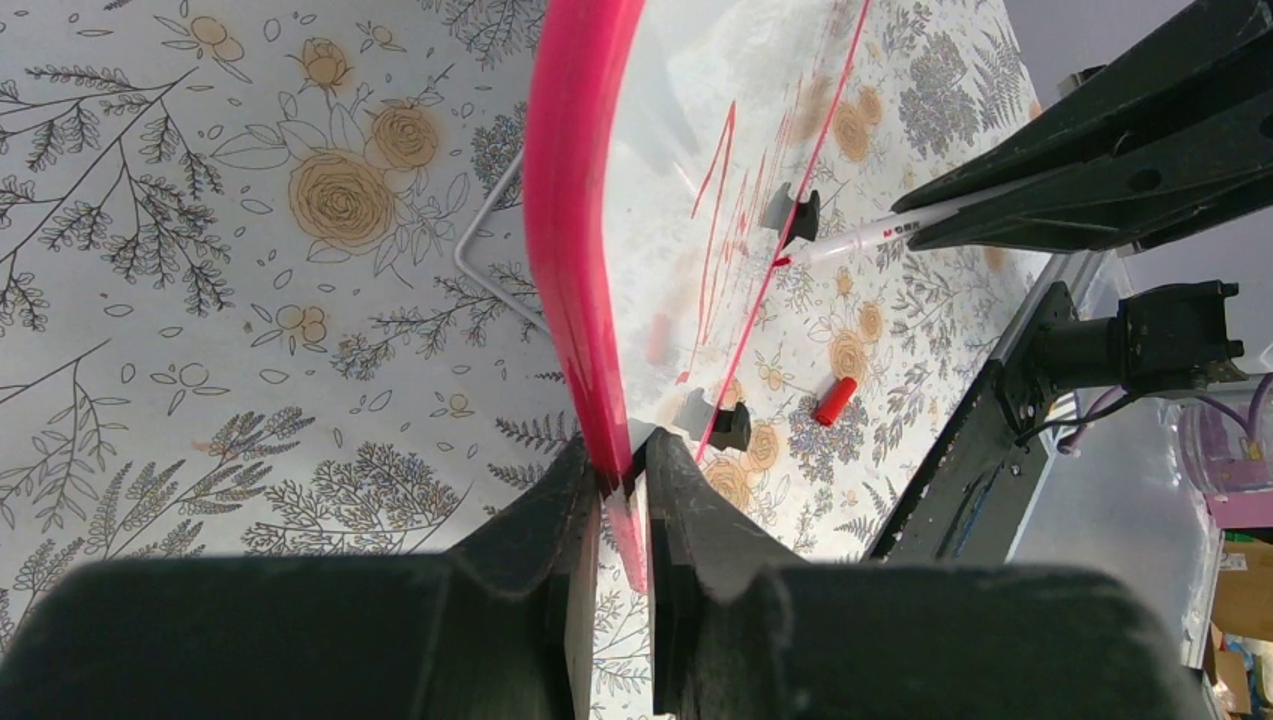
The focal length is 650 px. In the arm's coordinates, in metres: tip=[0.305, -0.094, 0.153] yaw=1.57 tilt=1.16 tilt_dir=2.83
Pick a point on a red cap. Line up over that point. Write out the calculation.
Red cap: at (836, 398)
Spot straight below the gripper: (431, 464)
Offset right in the image ≈ 0.260 m
Offset up in the image ≈ 0.050 m
Image right, in the arm's axes = (cos(yaw), sin(yaw)) = (cos(1.57), sin(1.57)) = (0.001, 1.000)
Image up, in the arm's axes = (-sin(yaw), cos(yaw)) = (-1.000, 0.001)
Move = offset right * image right + offset up * image up = 0.260 * (0.001, 1.000) + 0.050 * (-1.000, 0.001) = (-0.050, 0.260) m
Target = tip + move = (0.305, -0.094) + (-0.050, 0.260) = (0.255, 0.166) m
Length of the move = sqrt((-0.050)^2 + 0.260^2) = 0.265 m
Lined up before moving (within 0.02 m)? 0.265 >= 0.02, so no
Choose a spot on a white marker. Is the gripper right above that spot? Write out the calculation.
White marker: at (895, 228)
Spot straight below the gripper: (431, 464)
Offset right in the image ≈ 0.138 m
Offset up in the image ≈ 0.094 m
Image right, in the arm's axes = (cos(yaw), sin(yaw)) = (cos(1.57), sin(1.57)) = (0.001, 1.000)
Image up, in the arm's axes = (-sin(yaw), cos(yaw)) = (-1.000, 0.001)
Move = offset right * image right + offset up * image up = 0.138 * (0.001, 1.000) + 0.094 * (-1.000, 0.001) = (-0.094, 0.138) m
Target = tip + move = (0.305, -0.094) + (-0.094, 0.138) = (0.211, 0.044) m
Length of the move = sqrt((-0.094)^2 + 0.138^2) = 0.167 m
Lined up (within 0.02 m)? 0.167 >= 0.02, so no
